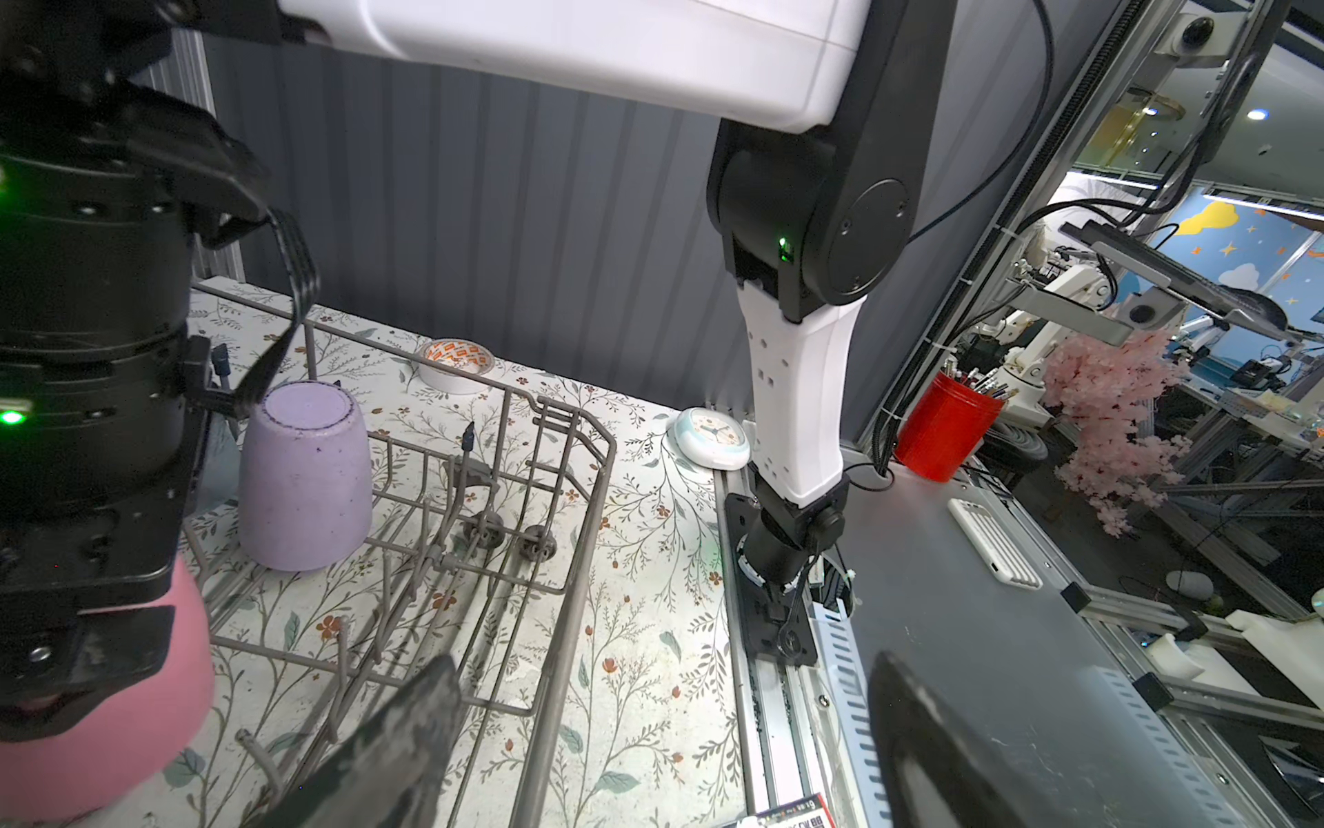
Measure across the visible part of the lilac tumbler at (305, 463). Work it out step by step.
Real span ~ 12.0 cm
Edges: (305, 381), (305, 570)
Apparent span = 570 - 381 = 189 px
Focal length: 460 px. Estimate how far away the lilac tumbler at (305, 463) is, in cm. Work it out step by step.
Distance from the camera = focal length * real span / apparent span = 460 * 12.0 / 189 = 29.2 cm
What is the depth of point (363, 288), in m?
0.680
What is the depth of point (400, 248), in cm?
64.8
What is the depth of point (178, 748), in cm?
21.5
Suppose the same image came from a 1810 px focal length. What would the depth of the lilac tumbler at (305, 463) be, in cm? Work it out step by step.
Distance from the camera = focal length * real span / apparent span = 1810 * 12.0 / 189 = 114.9 cm
